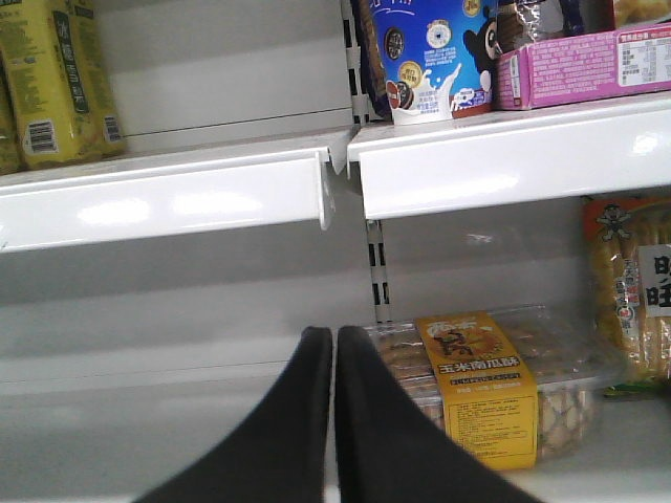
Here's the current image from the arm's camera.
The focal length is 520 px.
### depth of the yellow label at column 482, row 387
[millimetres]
Maybe 397 mm.

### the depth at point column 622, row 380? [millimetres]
Somewhere near 398 mm.

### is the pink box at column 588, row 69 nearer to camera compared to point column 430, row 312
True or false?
True.

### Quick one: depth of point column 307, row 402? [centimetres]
Looks like 8.3 cm.

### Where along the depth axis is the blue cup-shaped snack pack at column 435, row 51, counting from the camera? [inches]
That's 12.5 in.

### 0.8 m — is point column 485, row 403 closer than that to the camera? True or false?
True.

